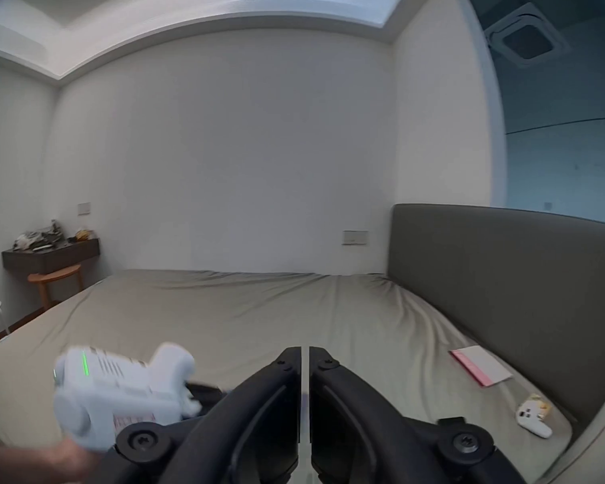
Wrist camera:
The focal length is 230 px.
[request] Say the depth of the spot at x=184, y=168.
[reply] 136 cm
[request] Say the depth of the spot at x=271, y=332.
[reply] 79 cm
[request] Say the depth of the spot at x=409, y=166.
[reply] 131 cm
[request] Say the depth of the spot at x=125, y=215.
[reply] 137 cm
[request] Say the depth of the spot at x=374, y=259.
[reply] 155 cm
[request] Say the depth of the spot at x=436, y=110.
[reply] 97 cm
